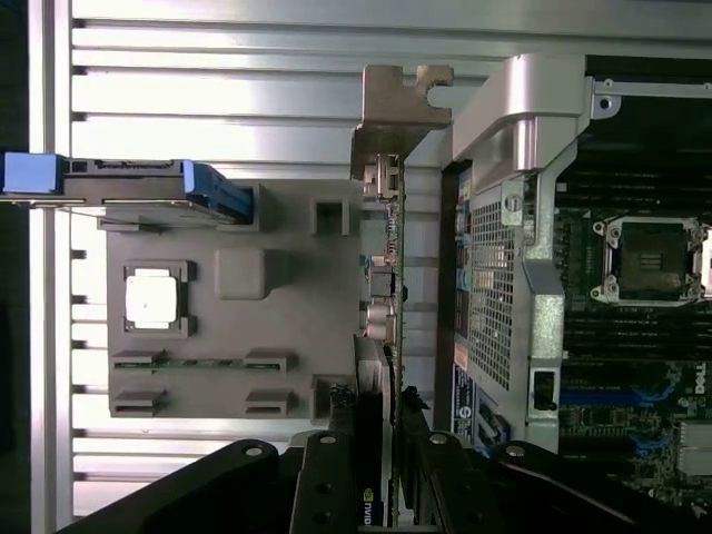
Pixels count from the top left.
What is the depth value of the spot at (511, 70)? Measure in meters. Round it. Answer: Approximately 0.22 meters.
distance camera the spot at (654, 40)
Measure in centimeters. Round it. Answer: Approximately 38 centimeters.
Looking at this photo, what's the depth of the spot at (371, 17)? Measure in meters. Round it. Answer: Approximately 0.38 meters.
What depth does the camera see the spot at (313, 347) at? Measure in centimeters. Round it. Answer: Approximately 38 centimeters.
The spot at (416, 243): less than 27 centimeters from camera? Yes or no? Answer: No.
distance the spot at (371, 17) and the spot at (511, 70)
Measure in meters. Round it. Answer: Approximately 0.21 meters.
